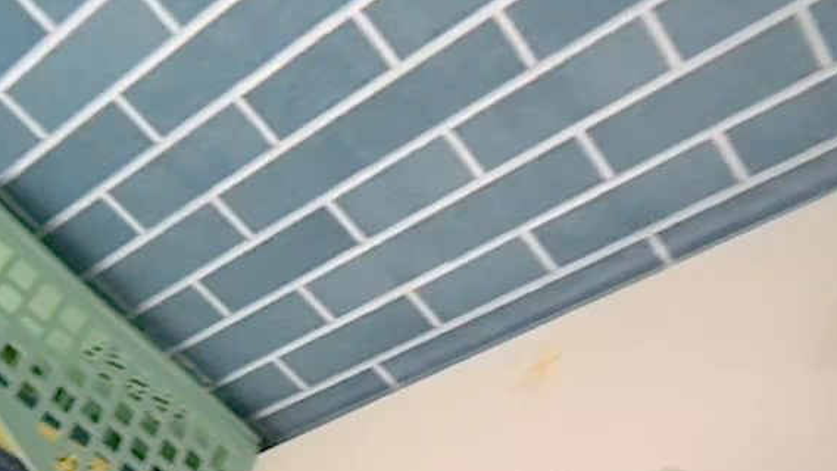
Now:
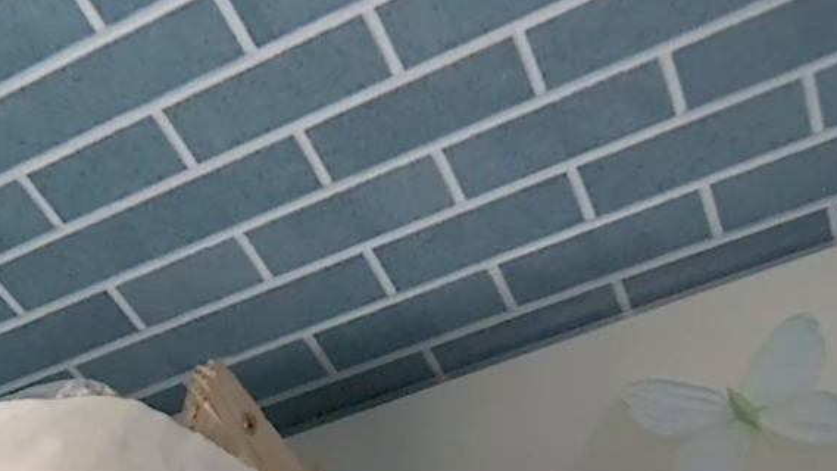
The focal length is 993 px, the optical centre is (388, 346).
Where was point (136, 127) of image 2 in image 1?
[337, 32]
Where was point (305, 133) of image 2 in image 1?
[504, 12]
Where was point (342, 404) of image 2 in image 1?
[565, 301]
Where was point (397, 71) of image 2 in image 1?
out of view
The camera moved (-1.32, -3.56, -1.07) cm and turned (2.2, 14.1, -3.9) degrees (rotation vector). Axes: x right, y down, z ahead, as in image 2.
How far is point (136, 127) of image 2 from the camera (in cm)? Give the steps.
In image 1: (337, 32)
Lens distortion: small, but non-square pixels can throw off triangulation
Estimated depth ~ 53.4 cm
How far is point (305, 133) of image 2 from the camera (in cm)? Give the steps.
In image 1: (504, 12)
Lens distortion: small, but non-square pixels can throw off triangulation
Estimated depth ~ 53.4 cm
